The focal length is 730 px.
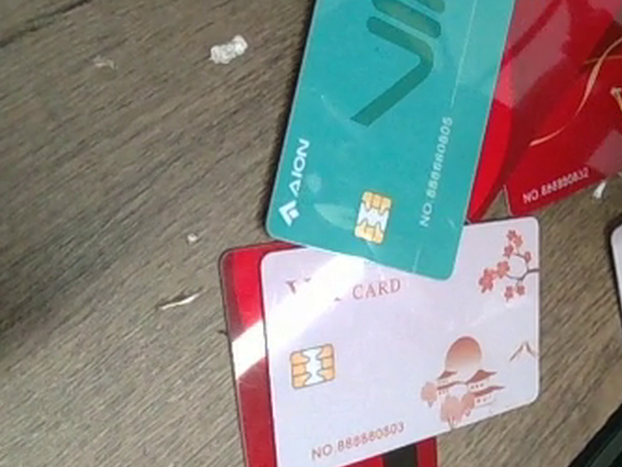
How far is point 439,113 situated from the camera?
0.590ft

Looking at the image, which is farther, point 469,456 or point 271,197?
point 469,456

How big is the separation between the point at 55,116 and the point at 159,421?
0.063 metres

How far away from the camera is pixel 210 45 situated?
0.498 ft

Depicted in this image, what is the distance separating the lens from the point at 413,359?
18.2 centimetres

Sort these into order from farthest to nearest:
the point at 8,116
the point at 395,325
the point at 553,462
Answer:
1. the point at 553,462
2. the point at 395,325
3. the point at 8,116

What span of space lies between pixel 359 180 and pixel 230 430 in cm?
6.3

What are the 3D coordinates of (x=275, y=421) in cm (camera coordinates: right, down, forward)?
(-0.8, 4.2, 16.3)

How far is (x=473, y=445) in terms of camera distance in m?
0.196

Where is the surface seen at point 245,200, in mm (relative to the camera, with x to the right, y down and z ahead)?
(-14, -7, 158)

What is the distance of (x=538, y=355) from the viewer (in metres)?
0.207

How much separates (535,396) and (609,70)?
3.85 inches

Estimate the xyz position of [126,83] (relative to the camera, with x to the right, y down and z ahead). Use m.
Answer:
(-0.034, -0.028, 0.144)

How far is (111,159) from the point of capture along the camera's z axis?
144 millimetres

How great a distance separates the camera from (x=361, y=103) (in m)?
0.169

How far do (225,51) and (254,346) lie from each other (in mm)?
62

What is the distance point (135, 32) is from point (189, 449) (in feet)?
0.276

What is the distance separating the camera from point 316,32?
0.162m

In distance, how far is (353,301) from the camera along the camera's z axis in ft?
0.562

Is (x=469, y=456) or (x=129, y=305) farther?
(x=469, y=456)

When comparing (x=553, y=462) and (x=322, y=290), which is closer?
(x=322, y=290)

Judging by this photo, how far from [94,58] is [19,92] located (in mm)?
15

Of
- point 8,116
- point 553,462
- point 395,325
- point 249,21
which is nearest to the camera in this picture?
point 8,116
